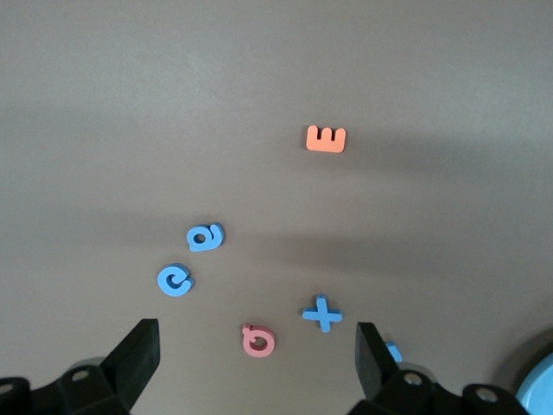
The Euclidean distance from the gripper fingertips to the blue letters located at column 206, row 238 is 162 millimetres.
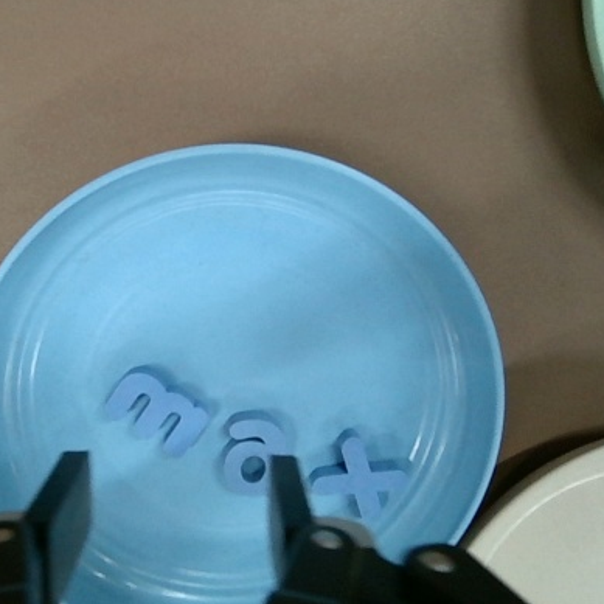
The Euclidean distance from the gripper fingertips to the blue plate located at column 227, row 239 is 97 millimetres.
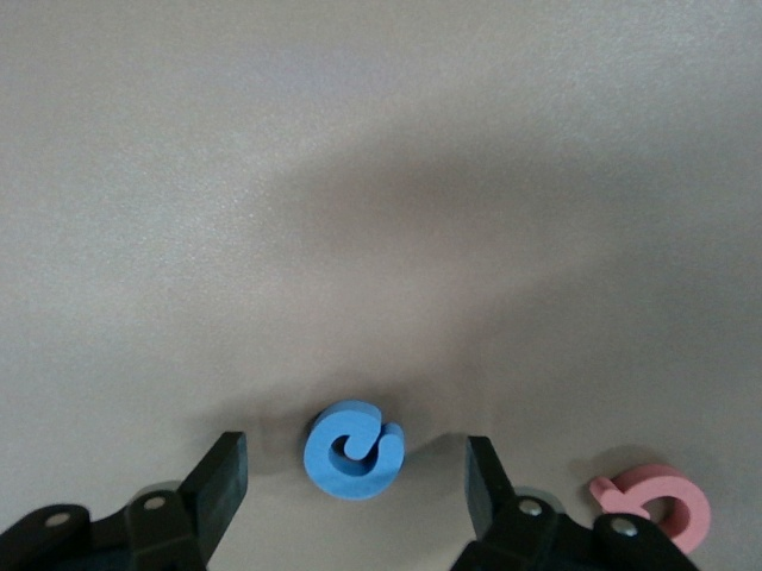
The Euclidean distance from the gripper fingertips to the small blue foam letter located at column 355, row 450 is 18 millimetres.
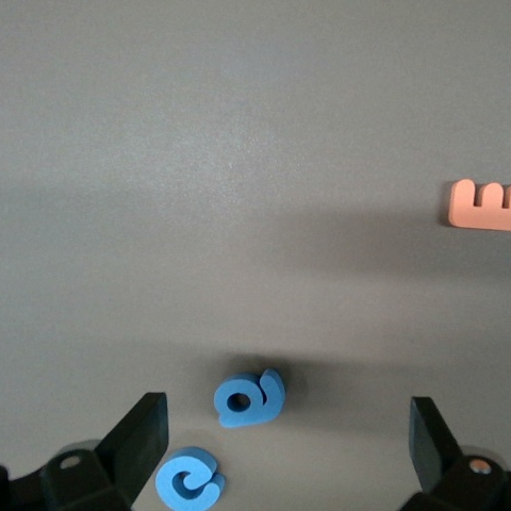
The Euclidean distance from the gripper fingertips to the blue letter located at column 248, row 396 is 37 millimetres.
